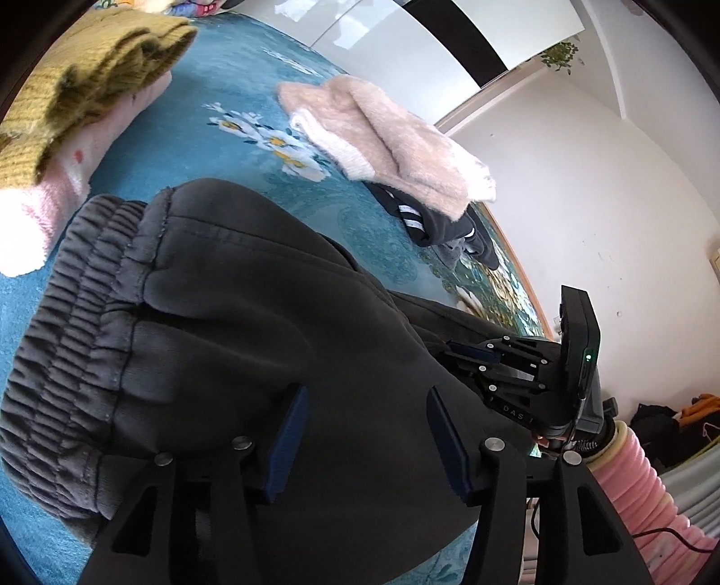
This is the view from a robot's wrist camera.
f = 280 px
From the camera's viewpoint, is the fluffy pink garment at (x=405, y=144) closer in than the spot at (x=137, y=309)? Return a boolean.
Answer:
false
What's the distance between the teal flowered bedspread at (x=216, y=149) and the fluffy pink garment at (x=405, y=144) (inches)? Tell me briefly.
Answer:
Close to 9.4 in.
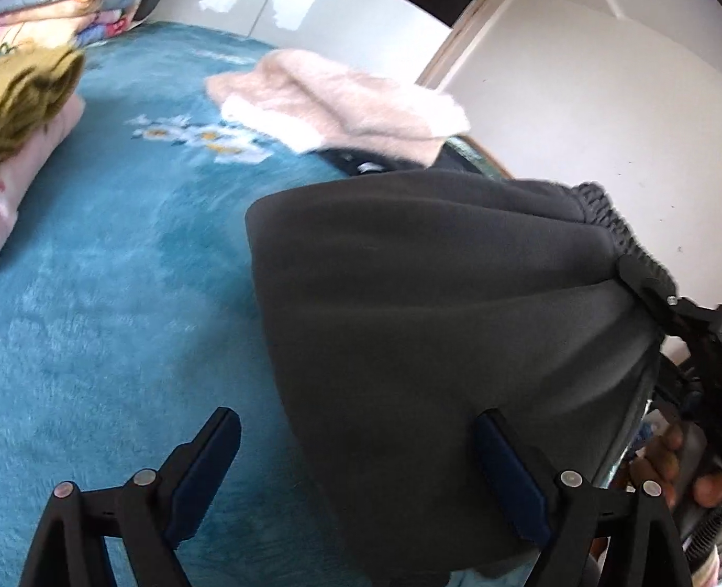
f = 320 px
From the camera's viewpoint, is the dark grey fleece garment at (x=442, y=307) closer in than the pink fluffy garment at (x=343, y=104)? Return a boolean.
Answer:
true
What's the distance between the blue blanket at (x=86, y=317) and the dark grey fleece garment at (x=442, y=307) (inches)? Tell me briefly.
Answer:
Close to 7.4 in.
